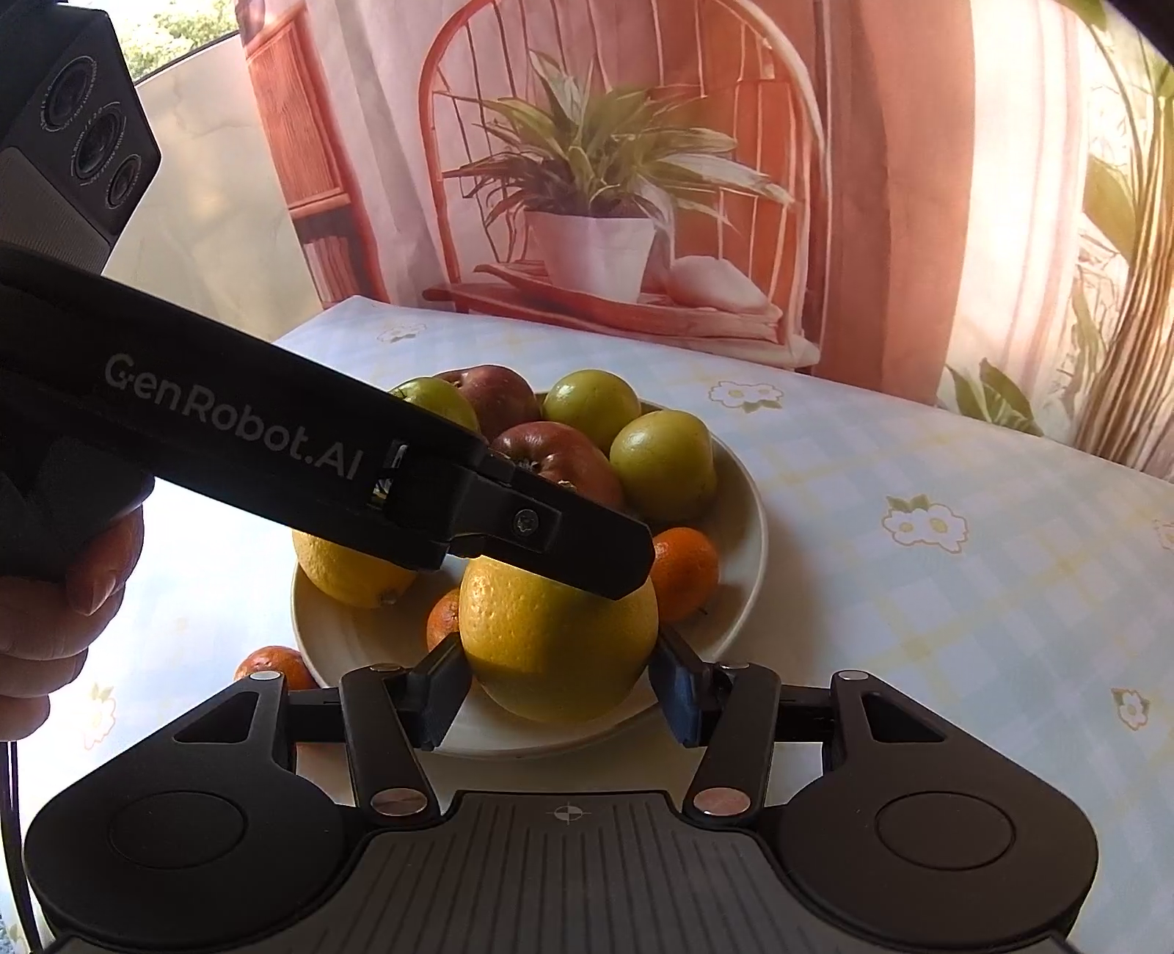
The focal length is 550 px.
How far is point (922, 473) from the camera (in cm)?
23.9
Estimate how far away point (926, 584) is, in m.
0.192
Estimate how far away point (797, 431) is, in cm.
27.9
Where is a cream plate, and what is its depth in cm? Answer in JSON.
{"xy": [340, 637], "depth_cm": 20.3}
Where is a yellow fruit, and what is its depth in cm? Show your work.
Position in the image: (552, 650)
Endpoints: (460, 632), (647, 658)
Size in the image = √((647 - 460)² + (658 - 632)²) = 189 px
Actual size ≈ 4.2 cm
Depth = focal length × actual size / size in the image = 550 × 4.2 / 189 = 12.2 cm
